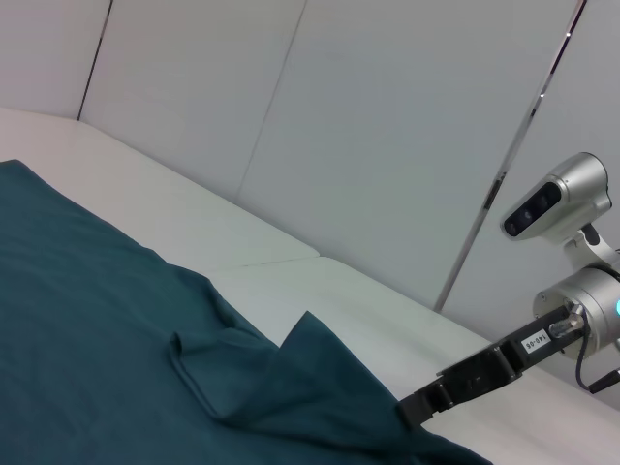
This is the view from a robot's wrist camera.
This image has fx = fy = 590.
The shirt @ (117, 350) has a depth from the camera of 432 millimeters.
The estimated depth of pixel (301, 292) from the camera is 723 millimeters.
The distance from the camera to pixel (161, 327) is 488 millimeters.
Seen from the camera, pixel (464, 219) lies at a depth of 848 millimeters.
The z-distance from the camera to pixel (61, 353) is 404 millimeters.
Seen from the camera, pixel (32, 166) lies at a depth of 781 millimeters.
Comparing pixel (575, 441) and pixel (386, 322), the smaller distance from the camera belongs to pixel (575, 441).
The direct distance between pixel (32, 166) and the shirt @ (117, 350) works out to 448 millimeters.
